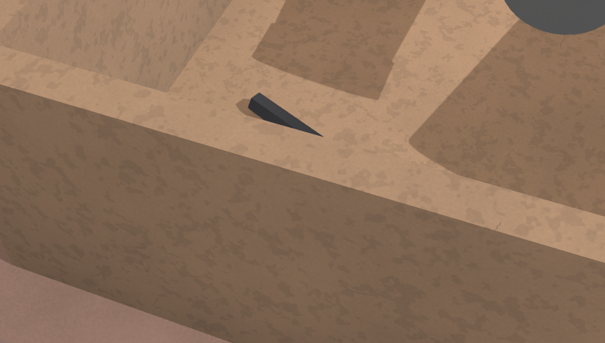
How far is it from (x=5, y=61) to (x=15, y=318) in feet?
0.26

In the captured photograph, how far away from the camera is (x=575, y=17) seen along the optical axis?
0.22 m

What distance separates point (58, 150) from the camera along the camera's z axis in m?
0.19

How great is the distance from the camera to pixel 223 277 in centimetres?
20.4

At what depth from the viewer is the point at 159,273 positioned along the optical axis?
214 millimetres

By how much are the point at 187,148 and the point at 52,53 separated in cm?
6.1

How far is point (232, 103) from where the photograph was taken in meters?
0.28

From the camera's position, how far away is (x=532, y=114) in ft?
0.90

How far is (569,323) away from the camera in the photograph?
0.17 metres

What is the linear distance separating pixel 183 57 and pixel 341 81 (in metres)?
0.05

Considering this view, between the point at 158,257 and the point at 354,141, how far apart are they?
8.3 cm

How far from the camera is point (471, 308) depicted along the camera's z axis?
175 mm

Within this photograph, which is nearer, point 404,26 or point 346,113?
point 346,113

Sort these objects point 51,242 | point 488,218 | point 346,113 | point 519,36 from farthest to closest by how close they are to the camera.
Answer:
1. point 519,36
2. point 346,113
3. point 51,242
4. point 488,218

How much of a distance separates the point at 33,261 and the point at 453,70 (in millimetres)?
144

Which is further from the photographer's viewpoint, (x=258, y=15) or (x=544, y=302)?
(x=258, y=15)

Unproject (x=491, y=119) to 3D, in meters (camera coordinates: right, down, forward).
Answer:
(0.058, -0.016, 0.273)

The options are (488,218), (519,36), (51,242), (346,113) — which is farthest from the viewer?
(519,36)

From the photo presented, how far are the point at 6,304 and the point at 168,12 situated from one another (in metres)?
0.10

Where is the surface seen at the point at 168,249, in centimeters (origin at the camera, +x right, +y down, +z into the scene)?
(-3.1, 1.8, 20.4)

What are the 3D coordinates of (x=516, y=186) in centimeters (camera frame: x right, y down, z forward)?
(6.2, 0.4, 25.6)

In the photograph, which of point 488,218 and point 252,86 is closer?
point 488,218

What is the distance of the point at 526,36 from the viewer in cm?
29.9
